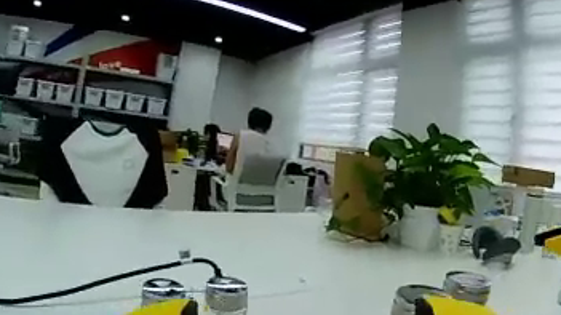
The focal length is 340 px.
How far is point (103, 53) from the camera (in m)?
4.326
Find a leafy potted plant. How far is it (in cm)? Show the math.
Position in the image: (432, 175)
Edge pixels: (383, 213), (461, 139)
Apparent size = √((461 − 383)² + (213 − 139)²) = 108 px
True size ≈ 31.0 cm
Distance from the camera = focal length × true size / apparent size = 340 × 31.0 / 108 = 97.6 cm
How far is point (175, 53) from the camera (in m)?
4.954
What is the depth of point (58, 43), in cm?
390.9
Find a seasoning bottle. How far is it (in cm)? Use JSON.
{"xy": [226, 311], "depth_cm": 30.2}
